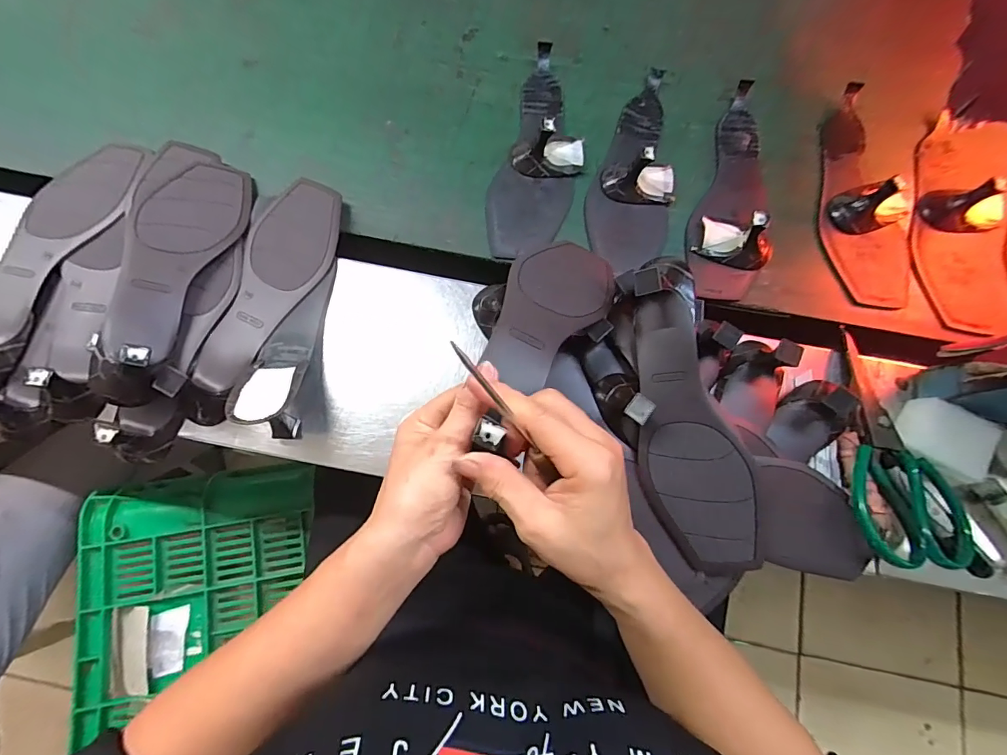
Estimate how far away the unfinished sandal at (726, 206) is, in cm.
46.6
